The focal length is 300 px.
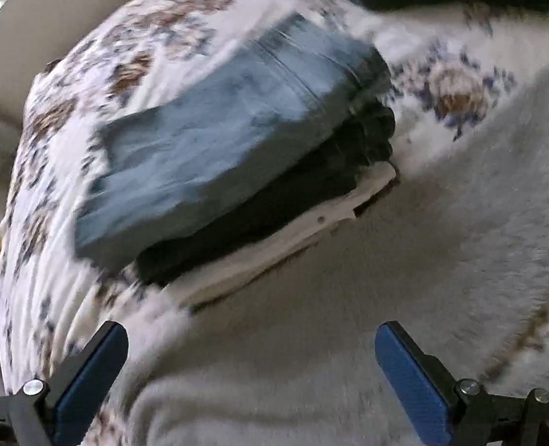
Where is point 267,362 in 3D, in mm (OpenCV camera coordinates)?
(-5, 131, 263)

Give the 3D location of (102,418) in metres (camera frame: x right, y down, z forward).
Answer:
(-0.240, 0.277, 0.308)

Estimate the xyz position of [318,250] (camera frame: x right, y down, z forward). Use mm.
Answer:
(41, 25, 278)

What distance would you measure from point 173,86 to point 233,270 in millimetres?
355

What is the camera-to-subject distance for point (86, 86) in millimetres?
605

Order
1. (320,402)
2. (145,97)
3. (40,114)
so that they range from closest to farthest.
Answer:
(320,402), (145,97), (40,114)

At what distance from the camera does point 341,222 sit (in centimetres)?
27.8

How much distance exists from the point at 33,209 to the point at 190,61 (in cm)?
47.6

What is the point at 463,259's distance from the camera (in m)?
0.236

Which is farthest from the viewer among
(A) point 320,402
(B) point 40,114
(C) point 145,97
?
(B) point 40,114

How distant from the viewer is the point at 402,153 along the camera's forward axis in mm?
290

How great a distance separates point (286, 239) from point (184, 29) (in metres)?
0.524

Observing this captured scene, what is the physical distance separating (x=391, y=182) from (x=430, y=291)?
110 mm

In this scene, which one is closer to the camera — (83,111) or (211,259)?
(211,259)

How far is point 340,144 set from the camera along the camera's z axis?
0.229 meters

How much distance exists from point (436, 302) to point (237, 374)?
0.199 m

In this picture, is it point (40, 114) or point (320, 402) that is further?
point (40, 114)

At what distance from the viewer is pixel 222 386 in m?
0.263

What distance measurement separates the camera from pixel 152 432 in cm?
25.7

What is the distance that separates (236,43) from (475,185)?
0.416m

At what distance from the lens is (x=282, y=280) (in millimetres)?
280

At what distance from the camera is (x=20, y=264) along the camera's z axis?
0.489 meters

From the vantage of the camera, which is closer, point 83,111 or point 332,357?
point 332,357
